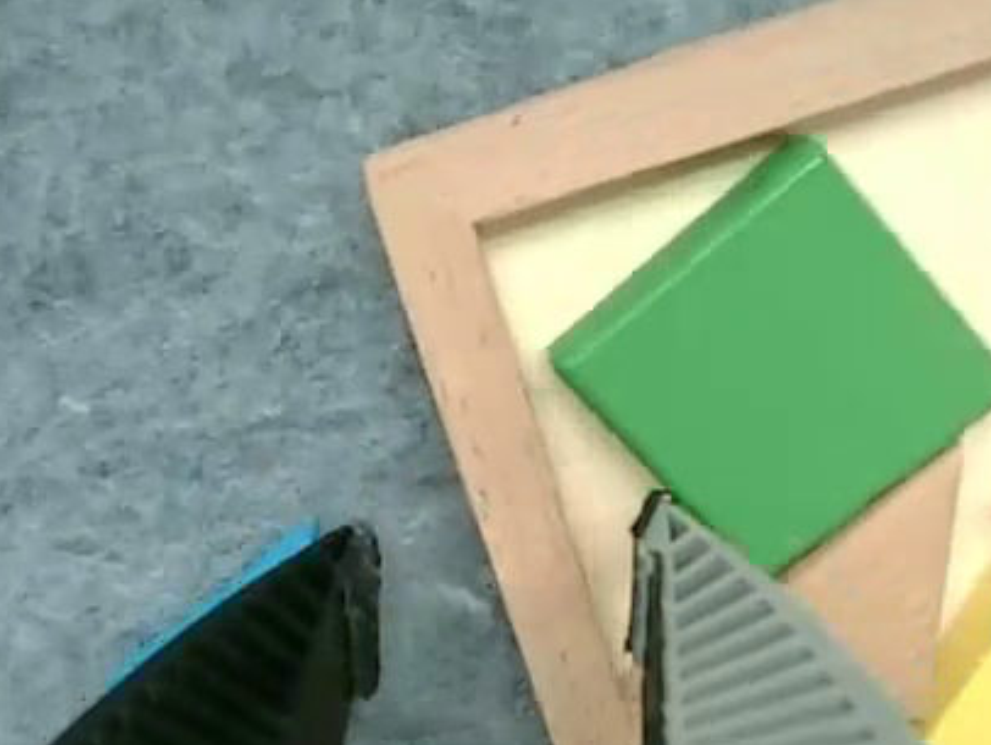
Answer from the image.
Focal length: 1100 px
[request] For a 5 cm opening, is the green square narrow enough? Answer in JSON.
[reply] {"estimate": true}
